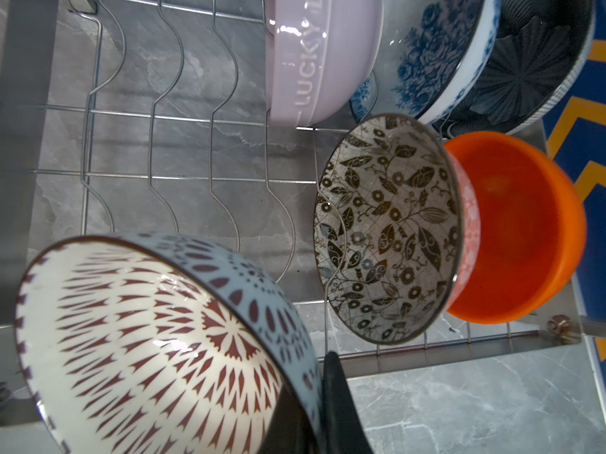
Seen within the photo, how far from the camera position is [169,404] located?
0.126 m

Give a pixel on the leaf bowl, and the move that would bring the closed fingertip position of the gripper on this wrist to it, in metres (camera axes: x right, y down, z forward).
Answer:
[385,227], offset (0.057, -0.048, 0.095)

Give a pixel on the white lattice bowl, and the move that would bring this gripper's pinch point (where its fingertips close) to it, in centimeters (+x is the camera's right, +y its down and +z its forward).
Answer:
(149,334), offset (-7.8, -0.2, 2.9)

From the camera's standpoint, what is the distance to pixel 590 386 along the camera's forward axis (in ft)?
0.825

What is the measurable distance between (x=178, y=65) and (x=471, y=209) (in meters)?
0.254

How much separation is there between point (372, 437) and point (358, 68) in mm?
257

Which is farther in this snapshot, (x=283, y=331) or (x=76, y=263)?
(x=76, y=263)

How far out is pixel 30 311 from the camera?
0.094m

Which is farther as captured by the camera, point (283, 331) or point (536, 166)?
point (536, 166)

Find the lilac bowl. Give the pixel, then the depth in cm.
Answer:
[323, 51], 12.2 cm

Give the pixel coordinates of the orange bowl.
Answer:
[519,227]

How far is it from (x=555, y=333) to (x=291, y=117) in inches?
9.49

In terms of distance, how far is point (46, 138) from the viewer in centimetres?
20.4

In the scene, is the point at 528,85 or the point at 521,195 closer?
the point at 521,195

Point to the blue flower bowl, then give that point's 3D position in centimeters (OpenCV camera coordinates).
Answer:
(433, 46), at (10.6, -13.6, 19.8)

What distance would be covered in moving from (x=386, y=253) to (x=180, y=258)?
0.154 m

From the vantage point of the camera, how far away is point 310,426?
0.063 meters

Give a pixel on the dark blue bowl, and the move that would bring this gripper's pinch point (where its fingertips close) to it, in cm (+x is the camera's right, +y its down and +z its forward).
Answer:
[530,66], offset (18.3, -17.2, 10.2)

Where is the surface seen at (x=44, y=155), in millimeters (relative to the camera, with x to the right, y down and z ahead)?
(-195, -51, 203)

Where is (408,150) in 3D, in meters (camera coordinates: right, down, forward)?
(0.066, -0.045, 0.154)

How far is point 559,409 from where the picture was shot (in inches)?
9.55

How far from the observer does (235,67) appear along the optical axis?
0.236 metres

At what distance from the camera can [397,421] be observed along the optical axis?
21.6 centimetres
